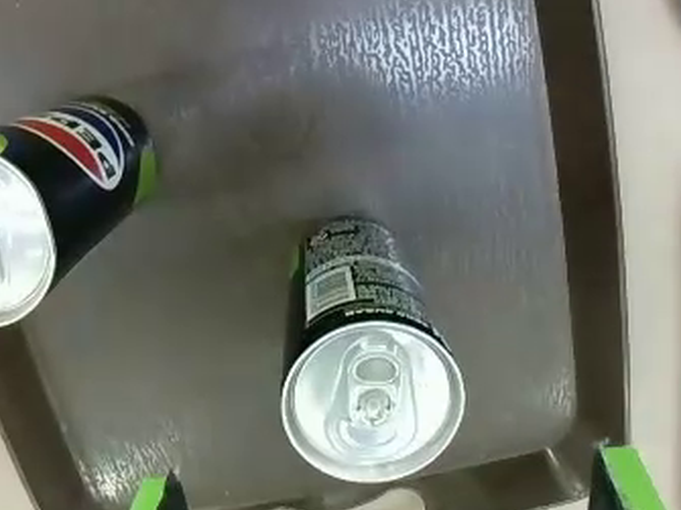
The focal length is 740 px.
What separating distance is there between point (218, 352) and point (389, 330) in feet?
0.496

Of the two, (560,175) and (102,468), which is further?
(102,468)

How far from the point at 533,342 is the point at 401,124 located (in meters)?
0.119

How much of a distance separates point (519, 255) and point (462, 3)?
0.365 ft

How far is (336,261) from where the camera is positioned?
25.1cm

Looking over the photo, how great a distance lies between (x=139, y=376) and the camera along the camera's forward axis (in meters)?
0.332

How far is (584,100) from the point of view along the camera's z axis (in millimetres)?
284

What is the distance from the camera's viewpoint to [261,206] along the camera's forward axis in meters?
0.307

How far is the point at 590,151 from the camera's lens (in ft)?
0.959

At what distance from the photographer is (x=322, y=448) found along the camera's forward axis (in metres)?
0.206

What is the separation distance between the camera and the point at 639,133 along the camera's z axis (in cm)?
30.3

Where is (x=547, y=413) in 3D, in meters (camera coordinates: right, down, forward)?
(0.101, 0.077, 0.344)

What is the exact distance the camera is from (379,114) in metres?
0.295

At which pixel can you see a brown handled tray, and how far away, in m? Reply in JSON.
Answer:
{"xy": [415, 64], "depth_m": 0.289}

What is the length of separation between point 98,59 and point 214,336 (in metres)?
0.131

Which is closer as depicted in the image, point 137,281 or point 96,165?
point 96,165

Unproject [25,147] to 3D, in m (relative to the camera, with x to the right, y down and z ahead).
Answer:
(-0.089, -0.030, 0.193)

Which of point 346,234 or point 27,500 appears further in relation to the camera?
point 27,500
